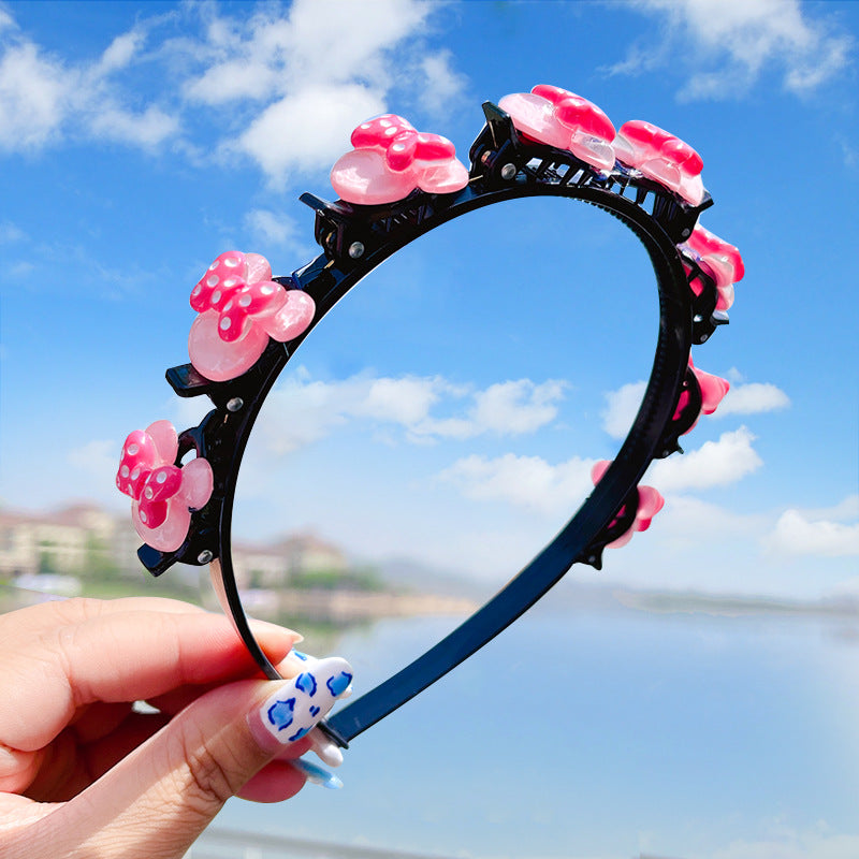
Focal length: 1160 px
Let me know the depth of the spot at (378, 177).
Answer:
Approx. 225 mm
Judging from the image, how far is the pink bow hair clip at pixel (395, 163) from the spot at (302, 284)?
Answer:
Approx. 30 mm
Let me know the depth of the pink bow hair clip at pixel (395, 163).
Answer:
Approx. 225 mm
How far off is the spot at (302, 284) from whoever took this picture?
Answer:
Approx. 228 mm
